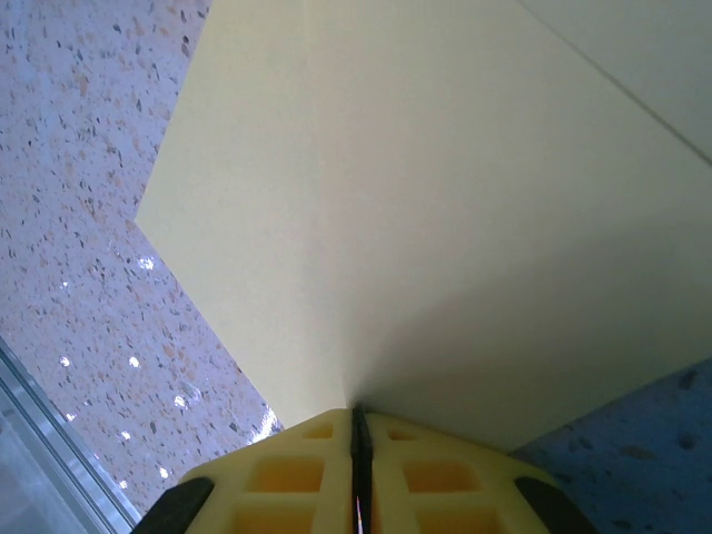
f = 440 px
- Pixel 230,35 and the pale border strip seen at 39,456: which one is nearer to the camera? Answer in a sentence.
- From the camera's viewpoint, the closer of pixel 230,35 and the pale border strip seen at 39,456 is pixel 230,35.
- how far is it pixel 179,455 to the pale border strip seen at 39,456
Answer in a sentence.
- Measured point to point, pixel 179,455 and the pale border strip seen at 39,456 are 159 millimeters apart.
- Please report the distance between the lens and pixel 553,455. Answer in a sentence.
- Pixel 553,455 is at a depth of 70 millimeters.
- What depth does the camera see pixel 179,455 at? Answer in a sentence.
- Pixel 179,455 appears at a camera distance of 146 millimeters.
